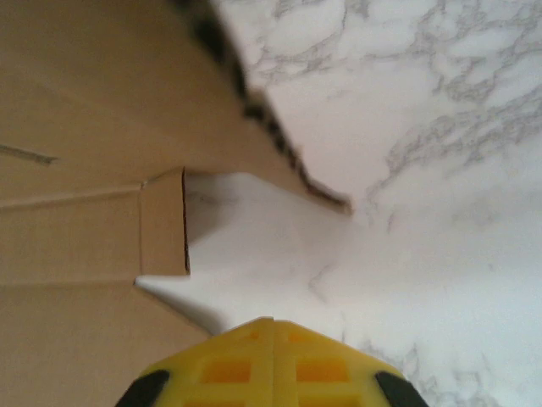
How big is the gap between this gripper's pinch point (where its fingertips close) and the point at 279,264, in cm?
5.7

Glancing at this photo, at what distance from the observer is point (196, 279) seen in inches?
6.23

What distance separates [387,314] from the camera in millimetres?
135

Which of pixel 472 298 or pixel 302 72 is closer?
pixel 472 298

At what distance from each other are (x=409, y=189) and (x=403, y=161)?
0.040 feet

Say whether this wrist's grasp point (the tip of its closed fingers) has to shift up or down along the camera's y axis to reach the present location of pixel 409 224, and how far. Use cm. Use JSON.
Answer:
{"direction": "up", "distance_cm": 2.9}

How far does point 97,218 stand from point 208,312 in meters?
0.078

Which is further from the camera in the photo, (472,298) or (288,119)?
(288,119)

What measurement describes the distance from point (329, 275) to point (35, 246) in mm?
161

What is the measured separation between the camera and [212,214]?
16.0cm

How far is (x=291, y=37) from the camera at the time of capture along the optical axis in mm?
159

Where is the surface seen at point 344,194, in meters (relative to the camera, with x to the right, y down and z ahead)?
(0.032, -0.005, 0.144)

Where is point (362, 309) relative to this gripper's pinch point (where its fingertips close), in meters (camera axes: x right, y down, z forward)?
(0.037, 0.006, 0.044)

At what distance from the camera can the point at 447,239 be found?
132mm

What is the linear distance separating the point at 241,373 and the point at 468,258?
4.04 inches

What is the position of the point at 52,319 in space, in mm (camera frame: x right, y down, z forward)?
(-116, 60, 176)

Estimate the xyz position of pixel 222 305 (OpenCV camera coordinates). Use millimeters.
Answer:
(-22, 46, 153)

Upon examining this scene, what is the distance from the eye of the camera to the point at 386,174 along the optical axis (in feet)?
0.462

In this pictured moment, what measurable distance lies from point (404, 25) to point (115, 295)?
186 millimetres

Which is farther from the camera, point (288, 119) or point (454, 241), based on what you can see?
point (288, 119)

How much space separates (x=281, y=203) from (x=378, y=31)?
0.289 feet

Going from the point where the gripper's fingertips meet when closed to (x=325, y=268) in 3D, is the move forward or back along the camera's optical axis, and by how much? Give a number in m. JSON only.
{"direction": "forward", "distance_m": 0.050}

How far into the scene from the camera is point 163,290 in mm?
162

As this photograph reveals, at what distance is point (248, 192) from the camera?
0.156 metres

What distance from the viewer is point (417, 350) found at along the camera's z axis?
0.130 meters
